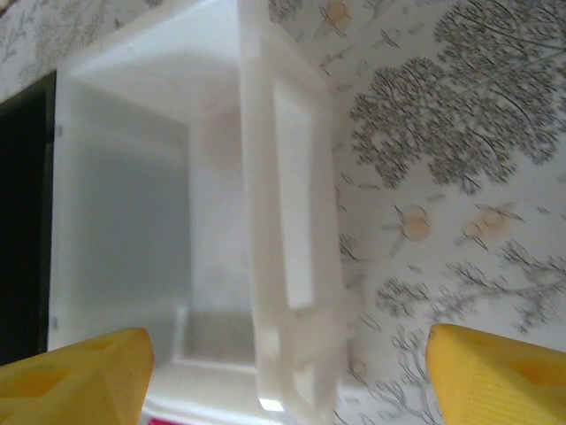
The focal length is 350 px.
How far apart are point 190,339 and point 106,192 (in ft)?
0.333

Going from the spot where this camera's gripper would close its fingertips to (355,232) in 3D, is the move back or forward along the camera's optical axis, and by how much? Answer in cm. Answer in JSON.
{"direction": "forward", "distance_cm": 7.4}

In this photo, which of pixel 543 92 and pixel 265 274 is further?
pixel 543 92

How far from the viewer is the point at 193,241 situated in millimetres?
217

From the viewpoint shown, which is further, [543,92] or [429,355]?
[543,92]

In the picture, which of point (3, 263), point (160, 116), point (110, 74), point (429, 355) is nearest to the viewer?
point (429, 355)

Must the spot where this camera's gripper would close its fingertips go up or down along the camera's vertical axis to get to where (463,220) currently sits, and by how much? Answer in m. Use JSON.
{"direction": "up", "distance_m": 0.032}

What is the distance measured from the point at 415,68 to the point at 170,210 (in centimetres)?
16.6

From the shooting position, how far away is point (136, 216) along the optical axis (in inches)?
8.11

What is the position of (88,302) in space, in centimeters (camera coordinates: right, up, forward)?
(-9.8, -4.5, 17.0)

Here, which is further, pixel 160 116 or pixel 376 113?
pixel 160 116

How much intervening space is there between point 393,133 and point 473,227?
0.055m

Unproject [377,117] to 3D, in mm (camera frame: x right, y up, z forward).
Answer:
(44, 46, 167)

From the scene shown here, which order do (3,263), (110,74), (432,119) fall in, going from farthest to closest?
1. (3,263)
2. (110,74)
3. (432,119)

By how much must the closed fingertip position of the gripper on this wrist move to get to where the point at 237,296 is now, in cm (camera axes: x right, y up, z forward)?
(-2.9, -1.2, 10.4)

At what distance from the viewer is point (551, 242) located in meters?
0.129

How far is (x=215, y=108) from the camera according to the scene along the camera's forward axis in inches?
8.35

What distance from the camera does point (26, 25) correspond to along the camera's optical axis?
1.217 feet

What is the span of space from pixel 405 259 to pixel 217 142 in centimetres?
12.9

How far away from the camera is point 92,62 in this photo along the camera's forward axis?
0.170 m

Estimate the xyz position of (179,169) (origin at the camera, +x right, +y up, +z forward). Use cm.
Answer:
(-7.0, 2.8, 22.8)

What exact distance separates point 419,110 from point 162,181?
6.38 inches

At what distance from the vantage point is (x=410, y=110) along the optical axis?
0.159 metres

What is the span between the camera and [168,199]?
0.753ft

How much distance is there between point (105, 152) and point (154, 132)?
3.4 cm

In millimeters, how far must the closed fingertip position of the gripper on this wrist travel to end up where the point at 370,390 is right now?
88

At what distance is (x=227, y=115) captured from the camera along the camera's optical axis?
0.212 metres
